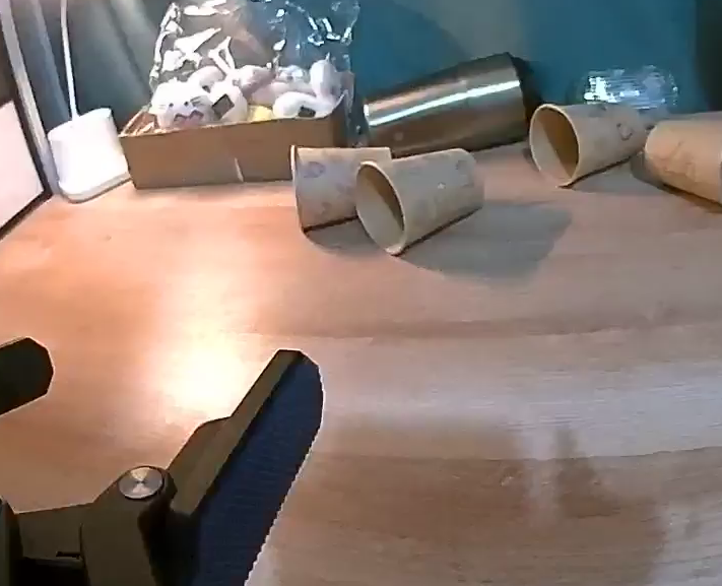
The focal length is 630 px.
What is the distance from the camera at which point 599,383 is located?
12.62 inches

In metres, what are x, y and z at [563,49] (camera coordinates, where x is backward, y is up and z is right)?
(-0.588, 0.251, 0.203)

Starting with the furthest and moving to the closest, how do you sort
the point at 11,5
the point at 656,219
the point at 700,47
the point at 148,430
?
the point at 11,5 > the point at 700,47 > the point at 656,219 > the point at 148,430

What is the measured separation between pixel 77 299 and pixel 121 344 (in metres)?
0.100

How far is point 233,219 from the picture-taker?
1.893 ft

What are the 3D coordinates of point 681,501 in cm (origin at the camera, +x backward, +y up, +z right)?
(-24.6, -10.0, 13.6)

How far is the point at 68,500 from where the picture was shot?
0.331m

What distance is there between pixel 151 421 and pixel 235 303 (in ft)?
0.402

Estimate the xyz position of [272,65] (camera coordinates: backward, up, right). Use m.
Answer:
(-0.628, 0.232, -0.101)

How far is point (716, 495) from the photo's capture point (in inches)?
9.54

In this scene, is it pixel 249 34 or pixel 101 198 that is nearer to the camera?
pixel 249 34

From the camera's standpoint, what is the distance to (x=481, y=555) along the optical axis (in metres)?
0.258

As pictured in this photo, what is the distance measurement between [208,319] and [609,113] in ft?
1.197

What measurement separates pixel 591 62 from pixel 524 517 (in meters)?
0.495

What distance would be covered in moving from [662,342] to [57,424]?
1.276 feet

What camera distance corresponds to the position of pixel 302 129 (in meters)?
0.587

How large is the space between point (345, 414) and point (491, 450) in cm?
8.6

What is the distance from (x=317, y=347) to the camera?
40.3 cm

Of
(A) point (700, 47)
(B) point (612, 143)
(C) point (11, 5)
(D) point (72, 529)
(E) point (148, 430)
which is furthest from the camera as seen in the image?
(C) point (11, 5)

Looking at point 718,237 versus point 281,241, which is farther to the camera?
point 281,241

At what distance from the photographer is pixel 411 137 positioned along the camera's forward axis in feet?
1.876

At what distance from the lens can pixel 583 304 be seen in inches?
14.85

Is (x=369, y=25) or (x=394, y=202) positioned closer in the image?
(x=394, y=202)
